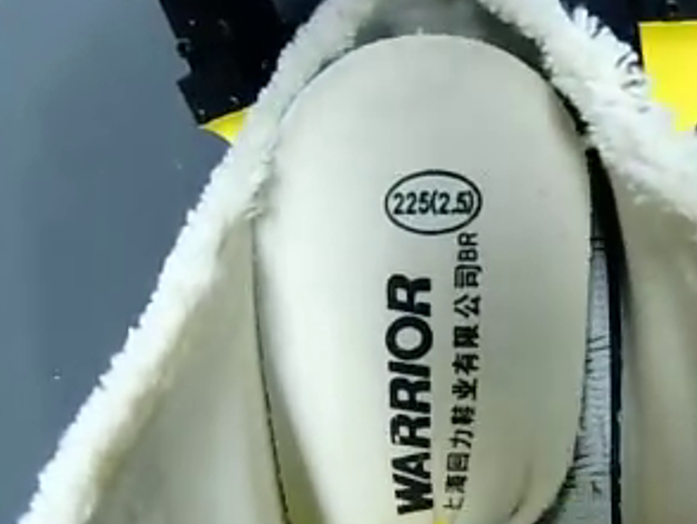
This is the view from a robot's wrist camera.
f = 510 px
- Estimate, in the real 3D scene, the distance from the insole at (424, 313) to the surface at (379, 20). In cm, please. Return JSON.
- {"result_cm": 5.7}
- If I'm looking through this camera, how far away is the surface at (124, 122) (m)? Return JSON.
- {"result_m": 0.188}
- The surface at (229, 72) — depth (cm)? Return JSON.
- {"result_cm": 10.3}
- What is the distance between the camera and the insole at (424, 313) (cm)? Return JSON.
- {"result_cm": 9.1}
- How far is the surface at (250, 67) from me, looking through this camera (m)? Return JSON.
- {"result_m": 0.103}
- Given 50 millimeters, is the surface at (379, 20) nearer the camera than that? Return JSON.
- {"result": false}
